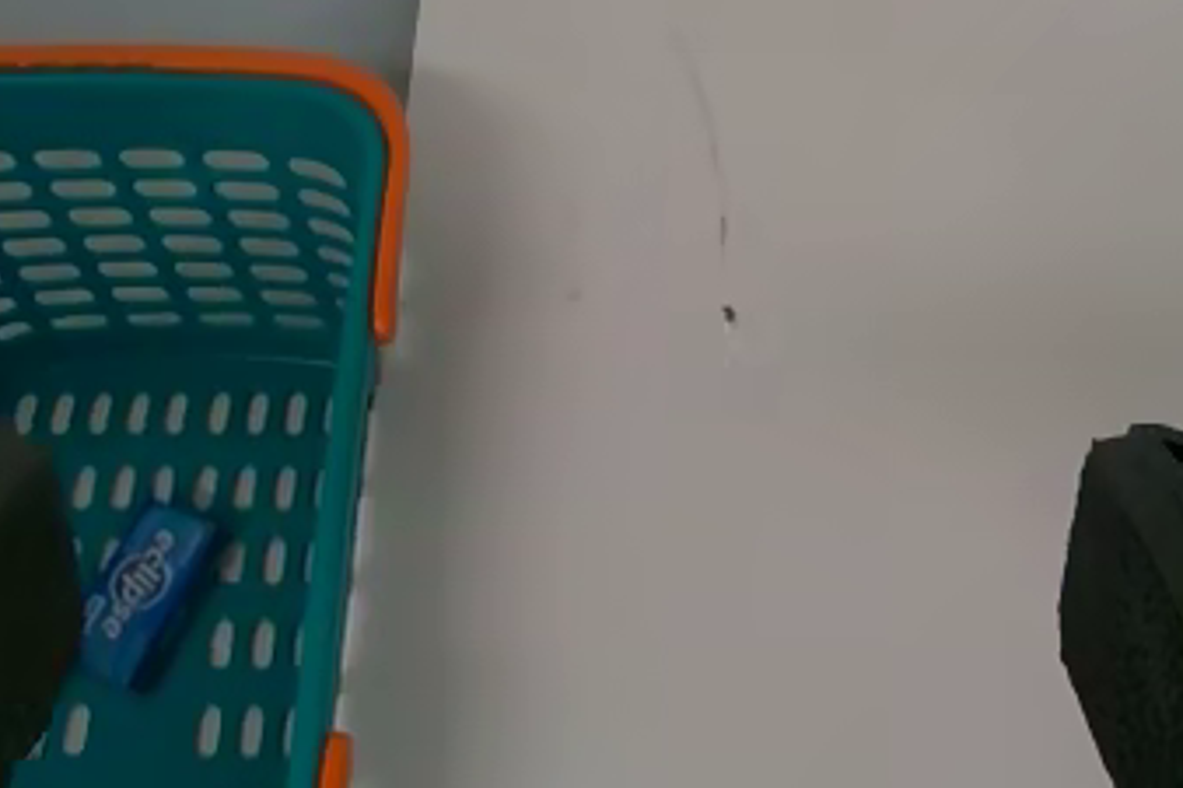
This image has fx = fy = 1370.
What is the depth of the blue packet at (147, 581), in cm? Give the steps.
True size ≈ 7.6 cm
Edge pixels: (98, 678), (183, 513)
Apparent size = √((183 - 98)² + (678 - 513)²) = 186 px
Depth = focal length · true size / apparent size = 1370 · 7.6 / 186 = 56.0 cm
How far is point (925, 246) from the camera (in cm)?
51.5
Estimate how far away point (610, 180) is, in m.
0.527
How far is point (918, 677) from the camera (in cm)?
44.0
